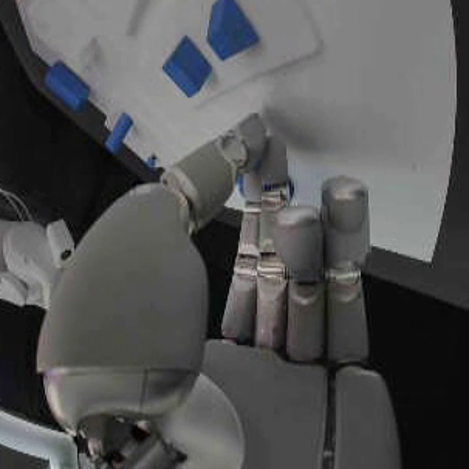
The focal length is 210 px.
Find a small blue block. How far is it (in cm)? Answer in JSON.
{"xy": [188, 65], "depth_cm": 9.5}
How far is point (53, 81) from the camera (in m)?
0.20
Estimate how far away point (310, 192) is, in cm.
16.8
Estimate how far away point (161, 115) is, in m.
0.19
